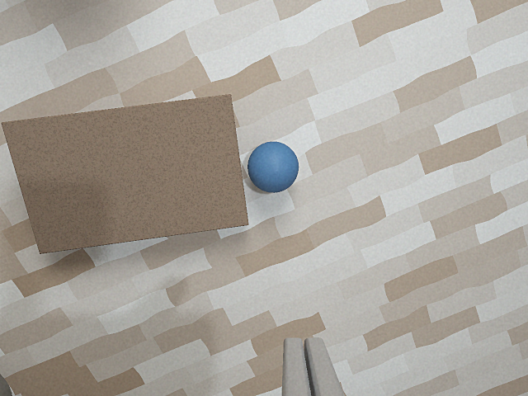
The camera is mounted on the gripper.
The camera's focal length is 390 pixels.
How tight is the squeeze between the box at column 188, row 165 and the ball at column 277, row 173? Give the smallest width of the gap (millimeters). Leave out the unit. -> 5
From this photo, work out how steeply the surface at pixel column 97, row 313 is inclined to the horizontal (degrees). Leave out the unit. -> 0
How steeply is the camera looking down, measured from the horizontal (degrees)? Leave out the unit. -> 74
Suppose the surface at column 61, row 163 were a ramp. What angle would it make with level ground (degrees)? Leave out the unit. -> 0
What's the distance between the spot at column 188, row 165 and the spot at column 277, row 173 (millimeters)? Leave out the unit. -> 73
